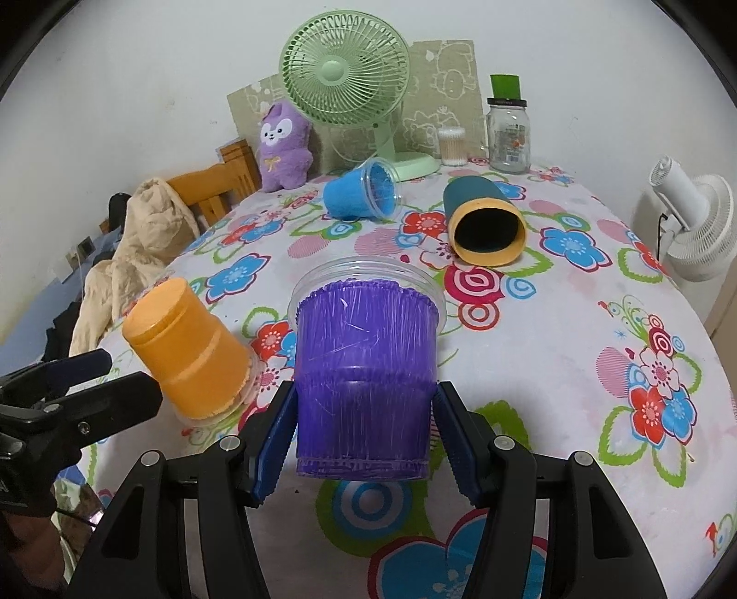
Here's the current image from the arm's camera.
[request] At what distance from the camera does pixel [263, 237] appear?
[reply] About 379 millimeters.
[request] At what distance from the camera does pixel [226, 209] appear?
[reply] About 724 millimeters.
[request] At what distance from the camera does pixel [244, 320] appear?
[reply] About 236 millimeters.
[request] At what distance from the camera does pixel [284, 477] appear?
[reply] About 127 millimeters.
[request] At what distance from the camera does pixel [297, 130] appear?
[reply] About 497 millimeters.
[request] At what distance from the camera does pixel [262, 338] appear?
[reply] About 213 millimeters.
